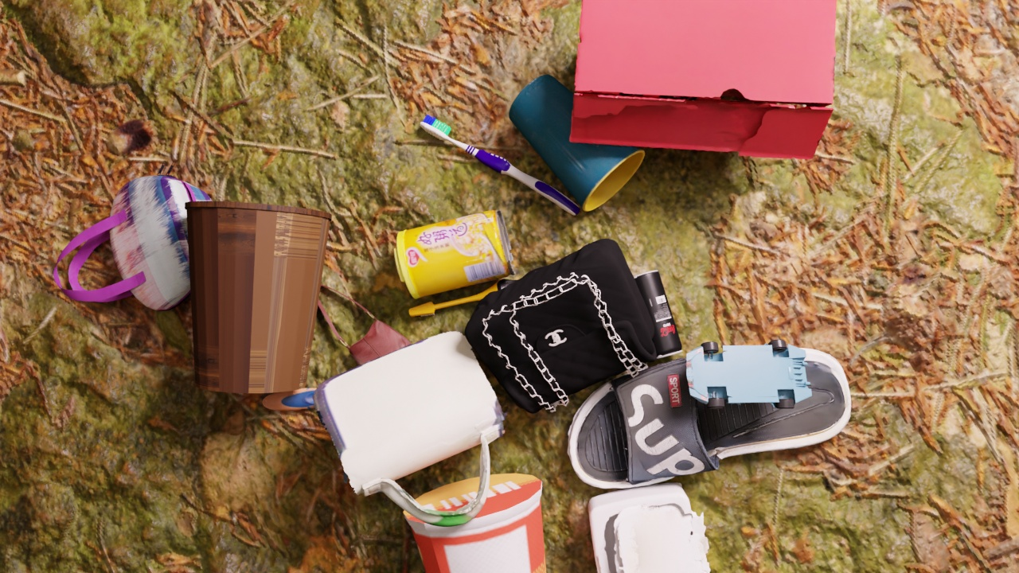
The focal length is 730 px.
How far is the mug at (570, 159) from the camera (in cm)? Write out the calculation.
Endpoints: (514, 99), (622, 187)
True size ~ 13.3 cm
Size in pixels = sqrt((622 - 514)**2 + (187 - 99)**2) = 139 px
Depth = focal length * true size / size in pixels = 730 * 13.3 / 139 = 69.8 cm
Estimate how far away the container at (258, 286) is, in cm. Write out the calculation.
Endpoints: (258, 203), (258, 394)
True size ~ 18.1 cm
Size in pixels = 394 - 203 = 191 px
Depth = focal length * true size / size in pixels = 730 * 18.1 / 191 = 69.2 cm
